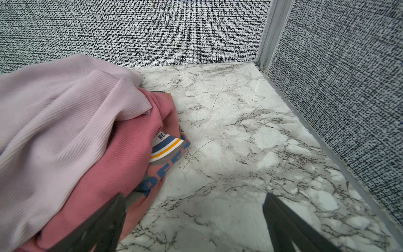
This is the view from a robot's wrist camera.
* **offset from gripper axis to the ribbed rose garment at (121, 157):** 6 cm to the left, 1 cm up.
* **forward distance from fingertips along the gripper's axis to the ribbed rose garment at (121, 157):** 4 cm.
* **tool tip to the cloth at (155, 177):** 7 cm.
